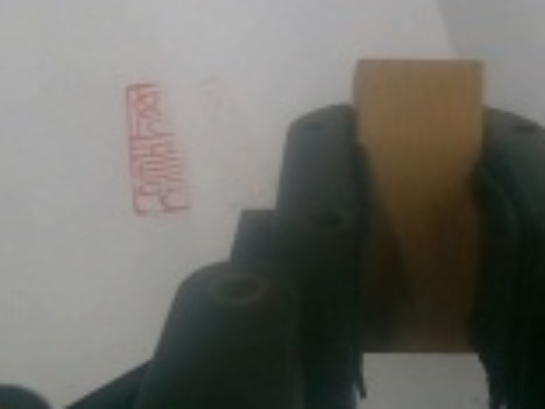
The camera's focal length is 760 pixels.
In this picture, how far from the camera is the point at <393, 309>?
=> 99 millimetres
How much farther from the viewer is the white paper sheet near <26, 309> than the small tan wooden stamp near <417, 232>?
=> 82 millimetres
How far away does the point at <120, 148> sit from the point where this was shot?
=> 185 millimetres
